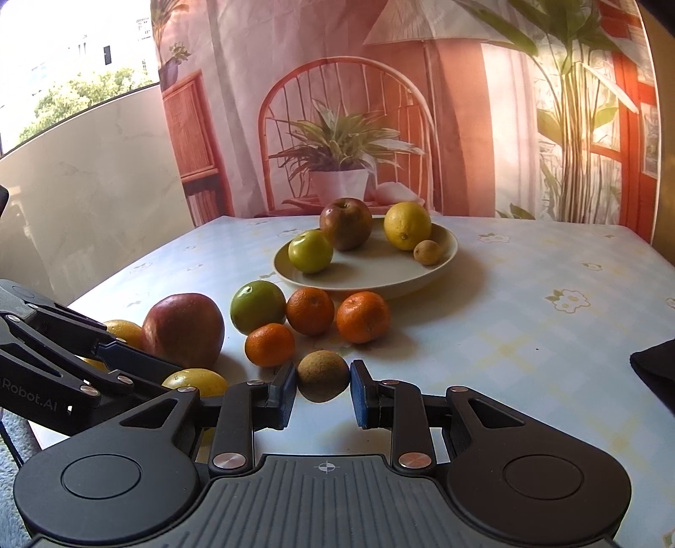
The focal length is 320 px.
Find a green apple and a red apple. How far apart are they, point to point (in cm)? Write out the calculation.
Green apple: at (310, 250), depth ≈ 31.9 cm
Red apple: at (345, 221), depth ≈ 35.1 cm
Difference in the image plane ≈ 5.3 cm
Depth difference = 35.1 - 31.9 = 3.2 cm
Total distance = sqrt(difference in the image plane^2 + depth difference^2) = sqrt(5.3^2 + 3.2^2) = 6.2 cm
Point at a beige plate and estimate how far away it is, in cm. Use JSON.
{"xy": [376, 267], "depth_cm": 32.8}
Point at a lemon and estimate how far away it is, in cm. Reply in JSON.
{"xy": [406, 219], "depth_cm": 32.1}
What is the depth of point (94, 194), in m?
0.846
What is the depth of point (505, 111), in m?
0.431
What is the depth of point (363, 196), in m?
0.636
